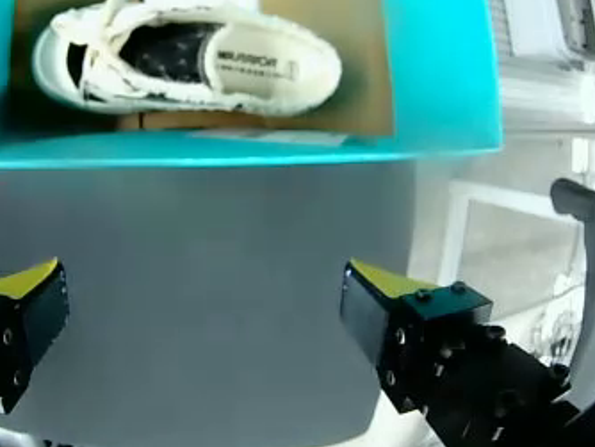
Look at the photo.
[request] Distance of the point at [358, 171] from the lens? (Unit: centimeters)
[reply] ~37.4 centimeters.
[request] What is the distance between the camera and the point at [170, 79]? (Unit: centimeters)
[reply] ~26.0 centimeters.
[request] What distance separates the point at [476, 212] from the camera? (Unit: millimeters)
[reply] ~941 millimeters.
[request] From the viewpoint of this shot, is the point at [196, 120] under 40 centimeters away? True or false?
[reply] True.
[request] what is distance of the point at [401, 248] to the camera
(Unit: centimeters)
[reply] ~41.0 centimeters.
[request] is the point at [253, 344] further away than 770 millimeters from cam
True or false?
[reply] False.
